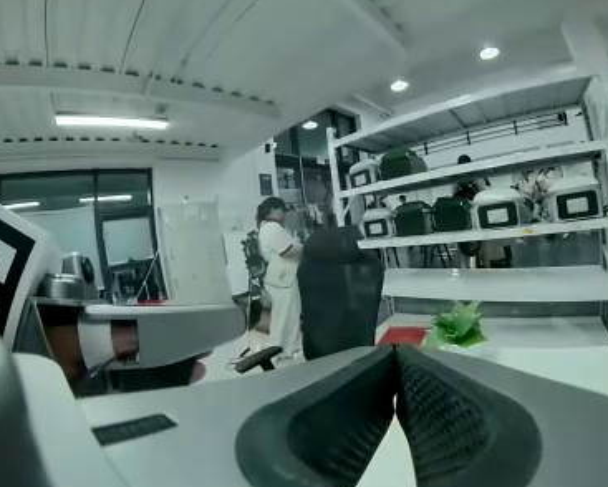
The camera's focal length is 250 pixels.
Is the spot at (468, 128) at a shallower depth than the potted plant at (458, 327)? nope
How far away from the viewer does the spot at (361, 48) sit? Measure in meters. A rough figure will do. 2.01 m
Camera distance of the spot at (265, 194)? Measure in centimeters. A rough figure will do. 527 cm
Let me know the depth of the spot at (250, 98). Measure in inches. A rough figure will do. 117 in
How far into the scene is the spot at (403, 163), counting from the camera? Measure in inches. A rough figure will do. 65 in
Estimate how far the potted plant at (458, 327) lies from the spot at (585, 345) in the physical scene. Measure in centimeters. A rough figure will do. 147 cm
